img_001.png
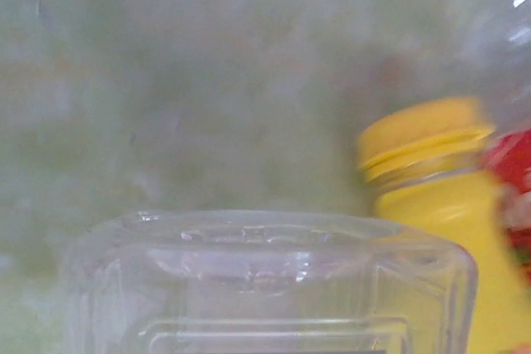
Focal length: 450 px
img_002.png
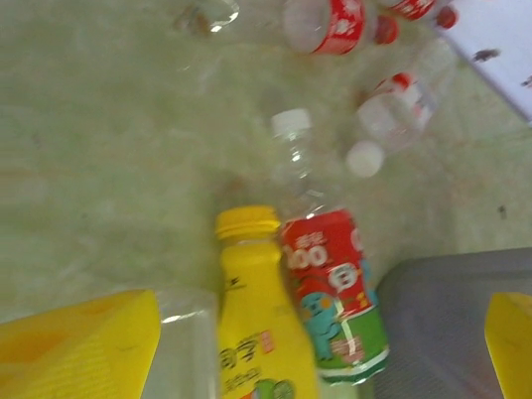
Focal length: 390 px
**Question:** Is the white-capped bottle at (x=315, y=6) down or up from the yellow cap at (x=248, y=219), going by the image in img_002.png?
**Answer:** up

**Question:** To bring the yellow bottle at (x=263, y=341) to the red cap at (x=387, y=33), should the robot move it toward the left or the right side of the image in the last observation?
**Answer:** right

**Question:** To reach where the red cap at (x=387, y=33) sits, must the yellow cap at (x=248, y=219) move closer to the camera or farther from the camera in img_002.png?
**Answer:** farther

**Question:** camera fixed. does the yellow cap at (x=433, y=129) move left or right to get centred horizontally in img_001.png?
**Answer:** left

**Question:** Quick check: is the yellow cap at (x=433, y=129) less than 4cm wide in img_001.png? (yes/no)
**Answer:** yes

